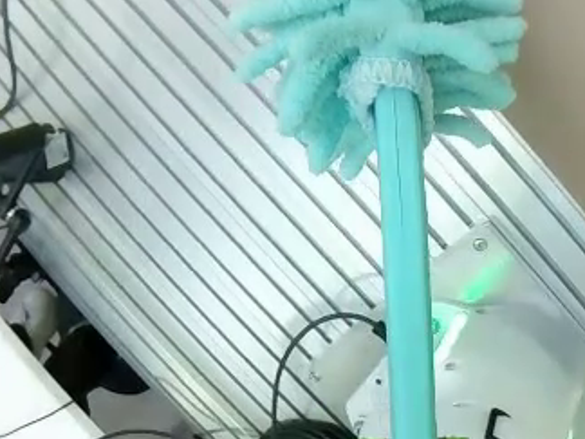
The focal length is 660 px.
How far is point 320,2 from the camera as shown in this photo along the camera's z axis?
140 mm

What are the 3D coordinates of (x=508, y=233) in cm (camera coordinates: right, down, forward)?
(17.3, 1.0, 51.1)

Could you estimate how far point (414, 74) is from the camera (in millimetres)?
135

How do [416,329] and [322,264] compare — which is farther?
[322,264]

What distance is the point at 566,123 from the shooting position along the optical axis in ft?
1.139

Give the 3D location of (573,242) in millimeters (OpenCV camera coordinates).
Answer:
(223, 16, 494)

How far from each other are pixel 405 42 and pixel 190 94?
0.479 m

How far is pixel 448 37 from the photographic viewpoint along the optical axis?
13.8 centimetres

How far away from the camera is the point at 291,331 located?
64.2 centimetres

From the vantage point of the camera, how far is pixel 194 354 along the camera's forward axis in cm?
70.3

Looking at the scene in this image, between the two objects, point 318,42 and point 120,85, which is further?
point 120,85

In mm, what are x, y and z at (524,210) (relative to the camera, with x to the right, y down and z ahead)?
(182, -9, 500)

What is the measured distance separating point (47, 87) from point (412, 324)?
0.594 metres

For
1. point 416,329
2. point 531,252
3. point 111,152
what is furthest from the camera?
point 111,152

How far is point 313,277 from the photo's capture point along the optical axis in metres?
0.601

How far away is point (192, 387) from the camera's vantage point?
0.724 m

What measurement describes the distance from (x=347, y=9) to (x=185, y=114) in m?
0.480

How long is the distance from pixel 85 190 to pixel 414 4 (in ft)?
1.852

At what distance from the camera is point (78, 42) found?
23.63 inches

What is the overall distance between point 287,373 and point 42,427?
0.943 feet

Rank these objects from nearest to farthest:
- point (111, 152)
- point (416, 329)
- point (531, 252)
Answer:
point (416, 329)
point (531, 252)
point (111, 152)

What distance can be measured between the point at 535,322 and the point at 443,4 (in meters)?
0.443

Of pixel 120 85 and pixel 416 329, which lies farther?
pixel 120 85
